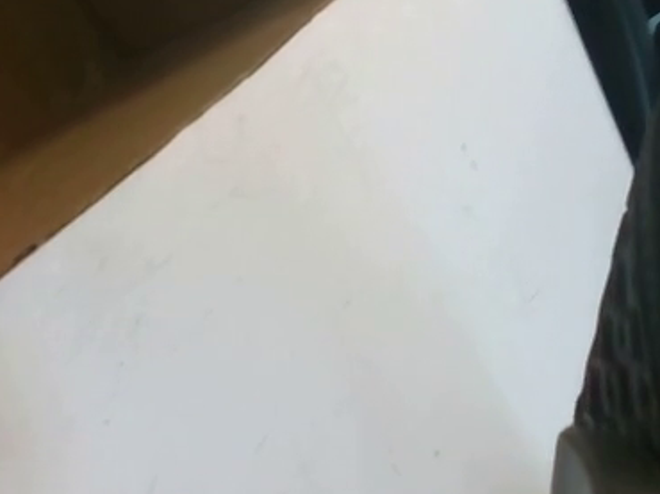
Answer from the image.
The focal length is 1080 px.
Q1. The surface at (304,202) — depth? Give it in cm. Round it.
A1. 47

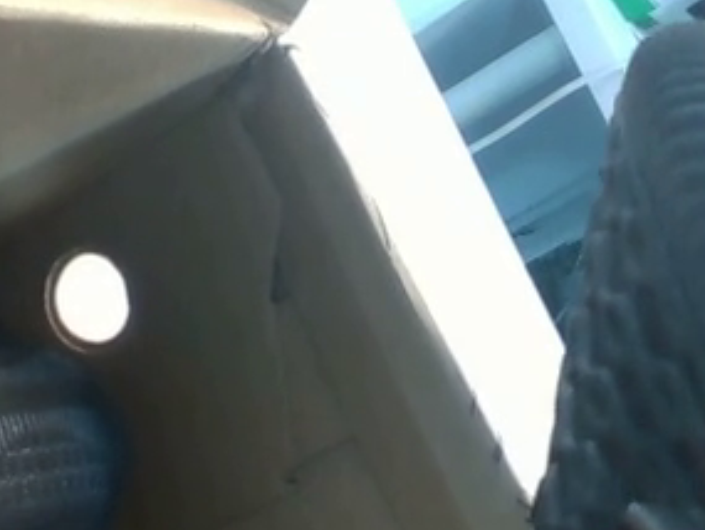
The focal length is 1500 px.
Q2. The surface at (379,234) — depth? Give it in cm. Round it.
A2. 38

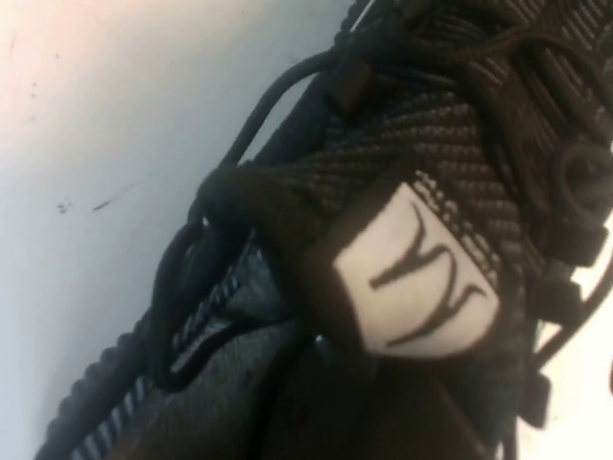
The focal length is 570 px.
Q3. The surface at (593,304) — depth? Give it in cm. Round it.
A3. 20

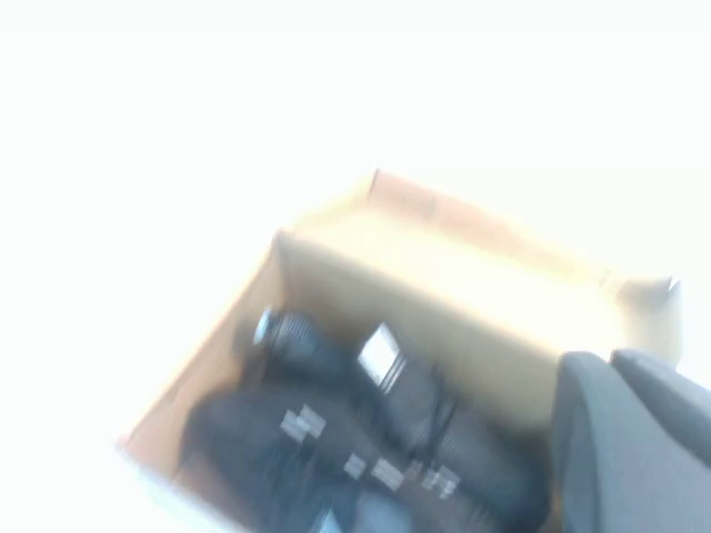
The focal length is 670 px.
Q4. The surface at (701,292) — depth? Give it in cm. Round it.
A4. 67

